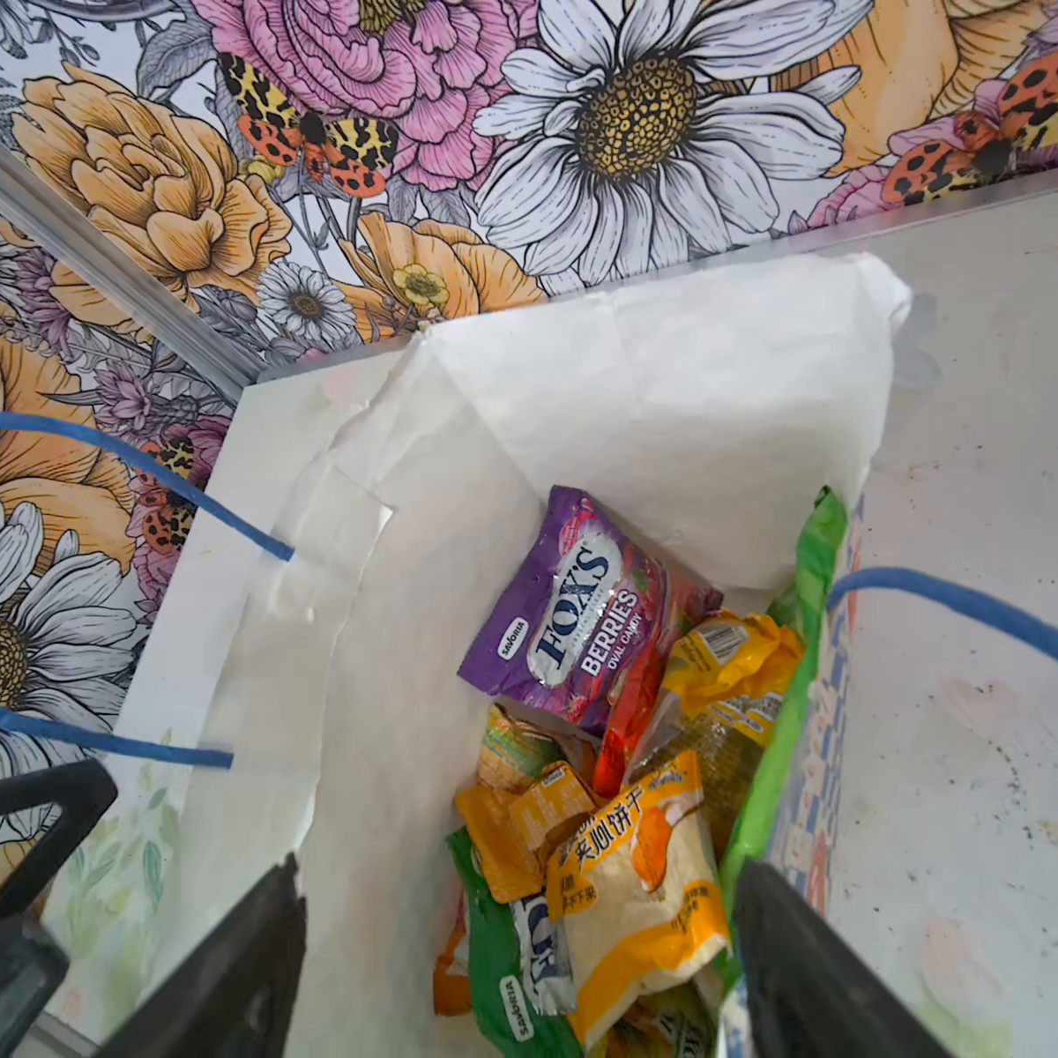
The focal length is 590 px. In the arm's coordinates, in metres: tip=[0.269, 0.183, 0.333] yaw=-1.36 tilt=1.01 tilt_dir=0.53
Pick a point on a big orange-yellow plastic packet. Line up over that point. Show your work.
Big orange-yellow plastic packet: at (638, 881)
Where the gripper would land: (750, 883)
Gap right in the picture ≈ -0.026 m
Gap up in the picture ≈ 0.003 m
Picture right, in the arm's axes = (cos(yaw), sin(yaw)) = (cos(-1.36), sin(-1.36)) = (0.209, -0.978)
Picture up, in the arm's axes = (-sin(yaw), cos(yaw)) = (0.978, 0.209)
Move = gap right × picture right + gap up × picture up = -0.026 × (0.209, -0.978) + 0.003 × (0.978, 0.209) = (-0.002, 0.026) m
New position = tip + move = (0.269, 0.183) + (-0.002, 0.026) = (0.267, 0.209) m
Distance to move = √((-0.002)² + 0.026²) = 0.026 m
Lined up before the move (within 0.02 m)? 0.026 ≥ 0.02, so no
